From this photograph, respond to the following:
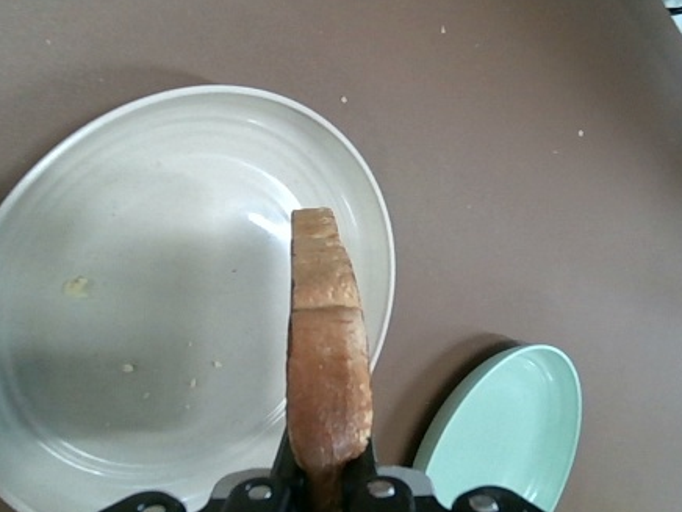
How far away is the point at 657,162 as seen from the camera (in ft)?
1.855

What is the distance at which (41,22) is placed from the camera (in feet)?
0.720

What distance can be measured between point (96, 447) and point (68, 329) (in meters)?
0.057

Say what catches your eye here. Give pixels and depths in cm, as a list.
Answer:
- slice (327, 348): 13.1 cm
- plate (50, 348): 24.7 cm

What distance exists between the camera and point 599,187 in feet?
1.658

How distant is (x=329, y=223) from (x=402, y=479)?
8.3 cm

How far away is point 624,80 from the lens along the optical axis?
492mm

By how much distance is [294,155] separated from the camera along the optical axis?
284 mm

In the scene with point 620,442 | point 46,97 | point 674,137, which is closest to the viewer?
point 46,97

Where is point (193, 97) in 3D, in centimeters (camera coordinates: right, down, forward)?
(-5.8, -6.2, 23.7)

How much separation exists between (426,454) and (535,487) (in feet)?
0.597

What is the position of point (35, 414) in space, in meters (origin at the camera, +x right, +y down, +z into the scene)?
(-0.121, 0.062, 0.249)

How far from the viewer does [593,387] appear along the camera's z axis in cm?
58.5

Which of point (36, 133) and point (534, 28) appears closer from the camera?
point (36, 133)

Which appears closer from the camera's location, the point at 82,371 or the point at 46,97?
the point at 46,97

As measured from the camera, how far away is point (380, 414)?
393 mm

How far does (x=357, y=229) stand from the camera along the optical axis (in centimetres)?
31.6

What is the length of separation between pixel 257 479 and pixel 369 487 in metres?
0.022
